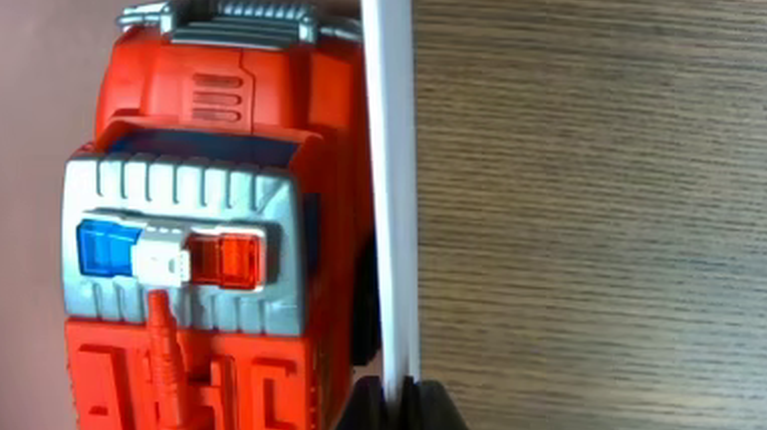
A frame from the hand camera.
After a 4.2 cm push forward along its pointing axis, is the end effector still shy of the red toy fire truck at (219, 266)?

nope

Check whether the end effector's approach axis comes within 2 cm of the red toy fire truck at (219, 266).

nope

